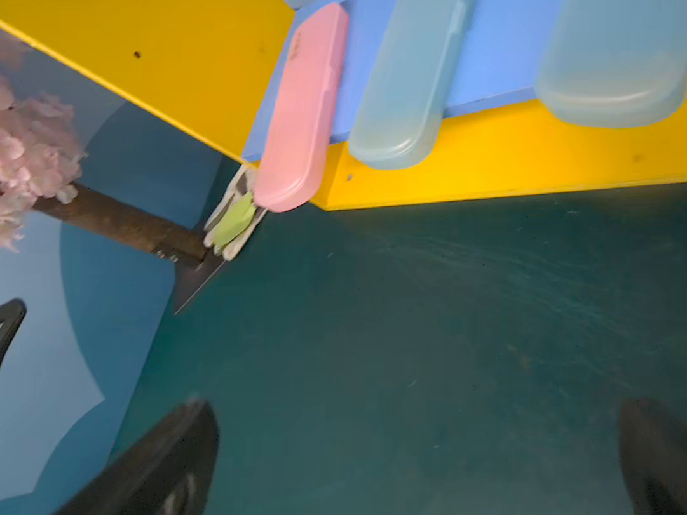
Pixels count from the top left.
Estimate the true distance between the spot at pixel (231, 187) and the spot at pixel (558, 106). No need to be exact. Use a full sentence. The distance of the spot at pixel (231, 187) from the spot at pixel (558, 106) is about 67 centimetres.
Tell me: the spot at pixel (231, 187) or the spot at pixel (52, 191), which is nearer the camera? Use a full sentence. In the depth comparison of the spot at pixel (231, 187) and the spot at pixel (52, 191), the closer one is the spot at pixel (52, 191).
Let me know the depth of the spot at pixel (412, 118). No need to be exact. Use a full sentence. The spot at pixel (412, 118) is at a depth of 29 centimetres.
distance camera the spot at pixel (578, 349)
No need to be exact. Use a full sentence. From the lens, the spot at pixel (578, 349) is about 32 centimetres away.
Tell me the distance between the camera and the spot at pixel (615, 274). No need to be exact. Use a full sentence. The spot at pixel (615, 274) has a depth from the camera of 31 centimetres.
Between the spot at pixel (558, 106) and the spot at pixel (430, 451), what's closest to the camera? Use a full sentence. In this photo, of the spot at pixel (558, 106) and the spot at pixel (430, 451), the one closer to the camera is the spot at pixel (558, 106).
